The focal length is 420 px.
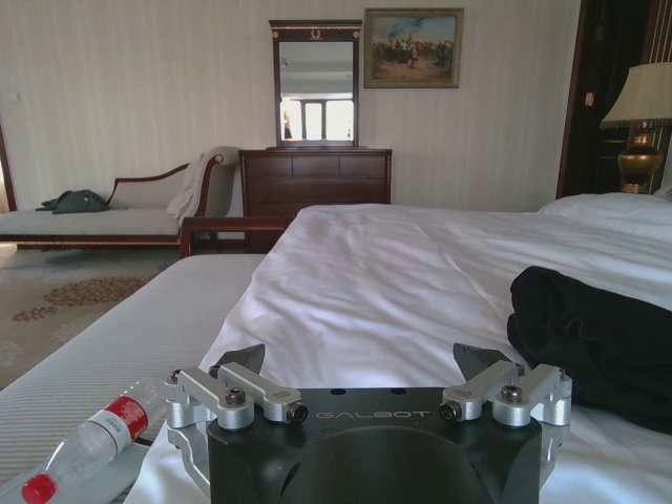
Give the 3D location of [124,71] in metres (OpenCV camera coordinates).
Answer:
(-1.779, -1.551, 3.419)

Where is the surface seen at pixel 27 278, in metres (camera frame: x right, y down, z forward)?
(-2.190, 0.145, 2.899)

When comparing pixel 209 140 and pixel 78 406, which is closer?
pixel 78 406

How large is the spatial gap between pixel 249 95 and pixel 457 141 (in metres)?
1.821

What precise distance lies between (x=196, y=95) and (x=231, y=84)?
12.14 inches

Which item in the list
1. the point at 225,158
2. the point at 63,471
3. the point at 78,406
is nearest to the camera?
the point at 63,471

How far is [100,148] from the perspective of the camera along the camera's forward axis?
3.561m

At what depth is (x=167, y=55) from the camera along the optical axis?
339.3 centimetres

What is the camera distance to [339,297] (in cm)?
68.0

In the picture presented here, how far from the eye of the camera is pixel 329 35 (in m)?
3.322

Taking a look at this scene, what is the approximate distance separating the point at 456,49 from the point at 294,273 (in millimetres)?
3285

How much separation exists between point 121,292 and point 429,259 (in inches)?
91.28

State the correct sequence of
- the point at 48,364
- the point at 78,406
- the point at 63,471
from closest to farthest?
the point at 63,471
the point at 78,406
the point at 48,364

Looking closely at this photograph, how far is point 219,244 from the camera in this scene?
371.6 centimetres

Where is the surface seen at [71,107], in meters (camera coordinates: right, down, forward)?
(-2.256, -1.277, 3.479)

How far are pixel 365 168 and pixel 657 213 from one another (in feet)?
7.037

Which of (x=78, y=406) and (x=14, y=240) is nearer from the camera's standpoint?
(x=78, y=406)

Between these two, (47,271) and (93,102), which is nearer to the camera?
(47,271)

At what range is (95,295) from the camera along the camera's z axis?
8.398 ft

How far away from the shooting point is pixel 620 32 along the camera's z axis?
10.660 feet

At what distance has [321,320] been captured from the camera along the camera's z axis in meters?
0.585

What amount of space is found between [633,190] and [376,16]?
2297mm

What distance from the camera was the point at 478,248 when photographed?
1.042 m
